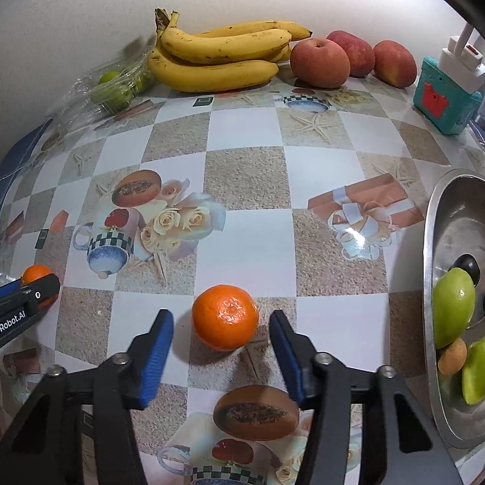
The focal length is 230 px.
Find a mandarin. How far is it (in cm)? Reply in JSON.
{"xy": [225, 313], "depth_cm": 11.2}
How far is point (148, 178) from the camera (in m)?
0.191
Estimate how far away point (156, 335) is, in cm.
9.4
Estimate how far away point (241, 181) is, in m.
0.169
